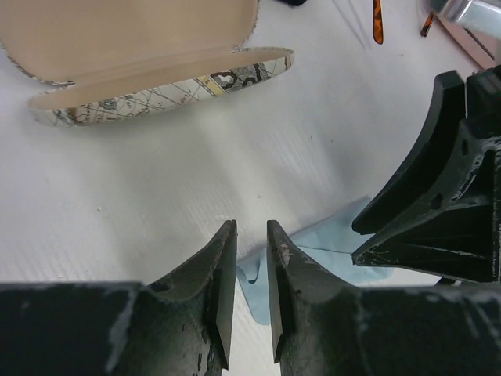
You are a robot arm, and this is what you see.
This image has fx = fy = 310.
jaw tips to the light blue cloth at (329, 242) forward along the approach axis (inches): 1.5
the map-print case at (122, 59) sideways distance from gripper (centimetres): left: 8.3
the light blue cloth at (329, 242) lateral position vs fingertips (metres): right: 0.061
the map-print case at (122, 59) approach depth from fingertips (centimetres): 10.9
